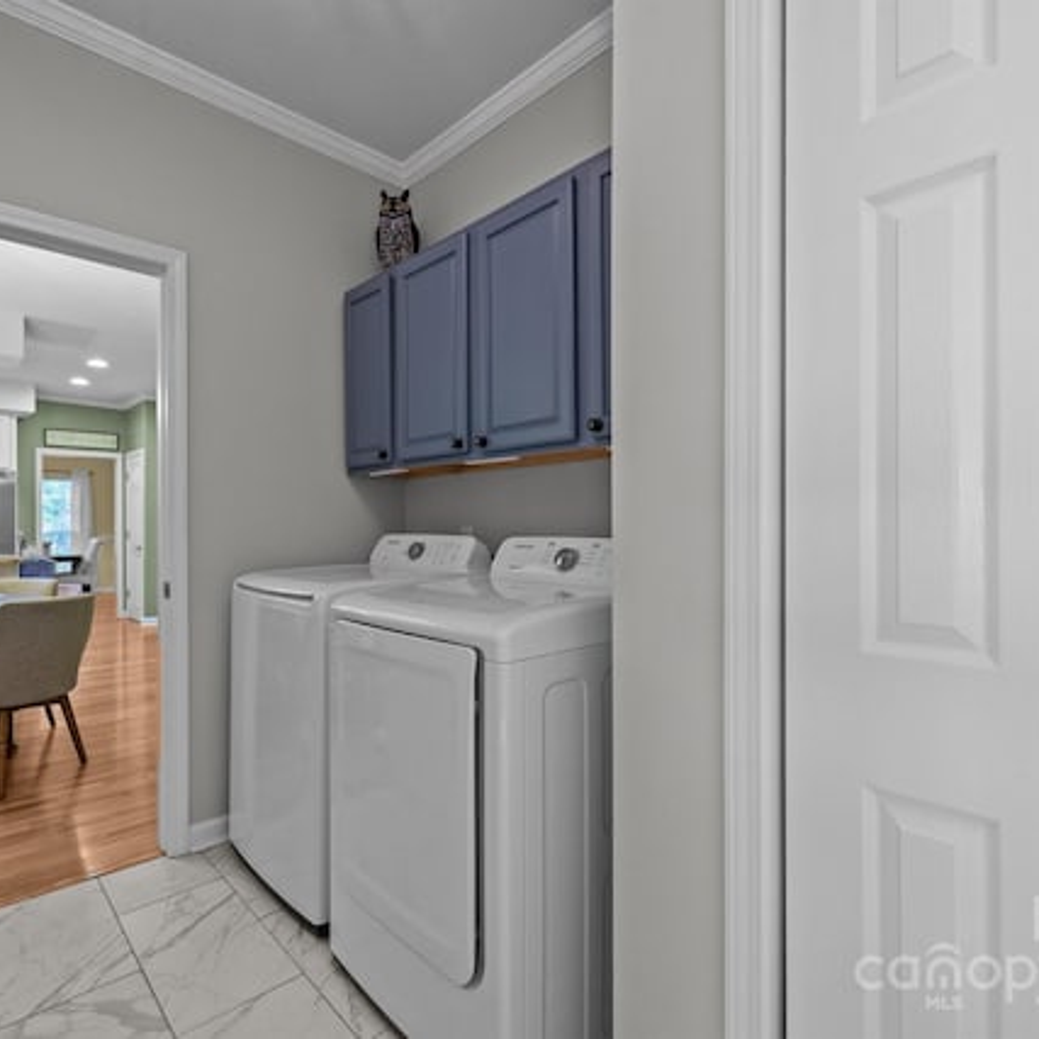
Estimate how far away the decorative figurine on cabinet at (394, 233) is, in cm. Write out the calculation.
Endpoints: (386, 190), (390, 267)
Real span ~ 31.7 cm
Span in pixels = sqrt((390 - 386)**2 + (267 - 190)**2) = 77 px
Focal length ~ 660 px
Distance = focal length * real span / span in pixels = 660 * 31.7 / 77 = 271.7 cm
